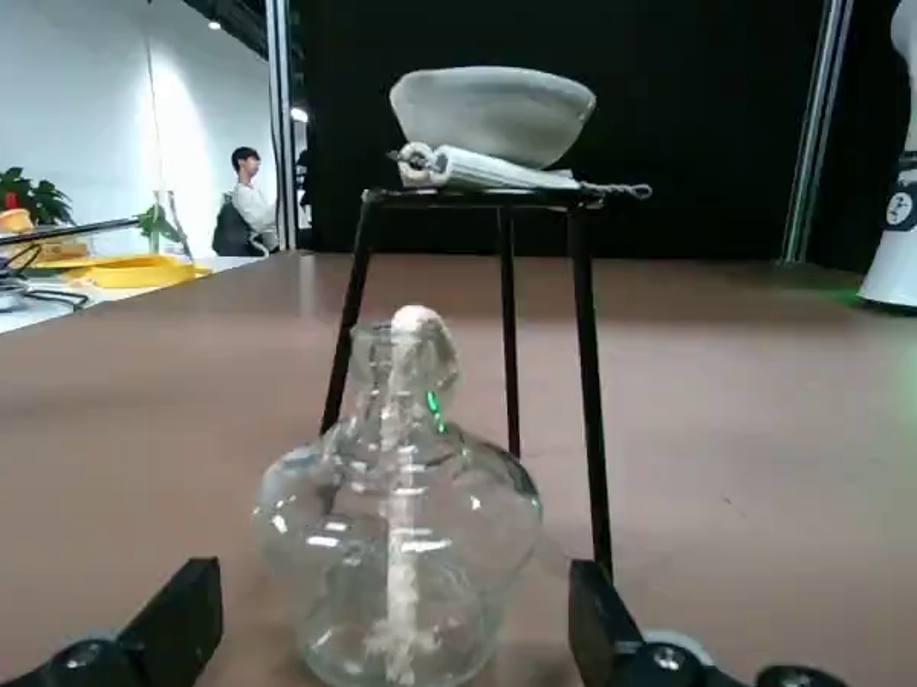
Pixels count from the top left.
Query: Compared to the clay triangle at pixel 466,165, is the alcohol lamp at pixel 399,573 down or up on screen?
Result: down
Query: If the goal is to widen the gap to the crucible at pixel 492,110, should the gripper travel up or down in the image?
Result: down
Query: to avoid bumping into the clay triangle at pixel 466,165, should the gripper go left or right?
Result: left
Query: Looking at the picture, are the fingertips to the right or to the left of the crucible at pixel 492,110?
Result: left
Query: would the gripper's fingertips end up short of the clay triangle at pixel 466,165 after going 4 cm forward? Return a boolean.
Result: false
